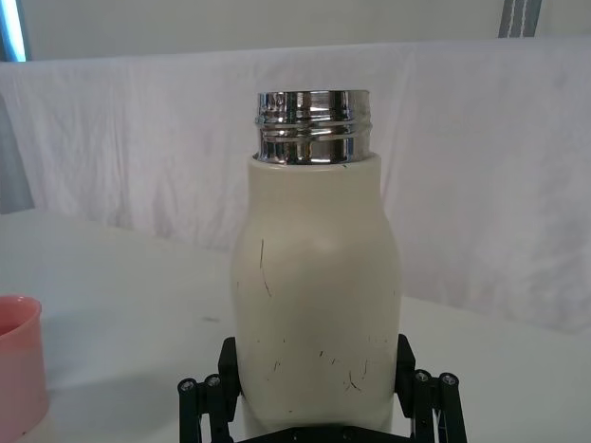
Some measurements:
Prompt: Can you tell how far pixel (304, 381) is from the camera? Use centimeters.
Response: I'd say 13.1 cm.

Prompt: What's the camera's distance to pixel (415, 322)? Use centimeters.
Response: Approximately 40.6 cm.

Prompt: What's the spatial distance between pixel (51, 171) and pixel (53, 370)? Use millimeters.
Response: ~661 mm

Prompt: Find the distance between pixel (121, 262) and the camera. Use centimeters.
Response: I'd estimate 56.0 cm.

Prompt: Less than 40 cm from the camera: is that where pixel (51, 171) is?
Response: no

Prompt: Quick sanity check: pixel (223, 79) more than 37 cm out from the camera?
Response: yes

